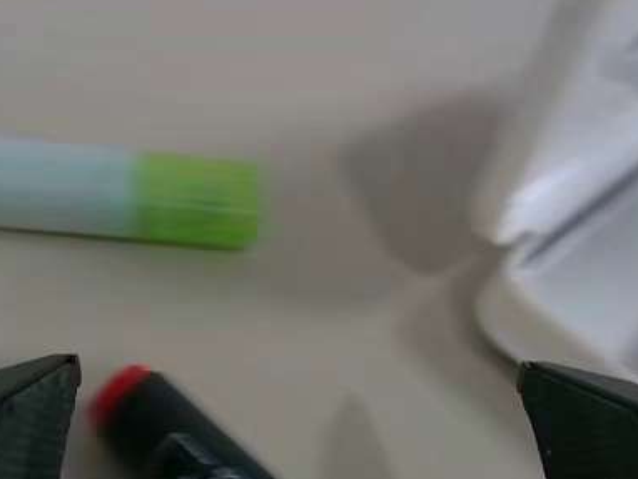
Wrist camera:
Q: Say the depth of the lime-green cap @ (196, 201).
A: 17.3cm.
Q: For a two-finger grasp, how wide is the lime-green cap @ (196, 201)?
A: 2.3cm.
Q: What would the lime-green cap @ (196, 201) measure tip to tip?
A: 3.3cm.
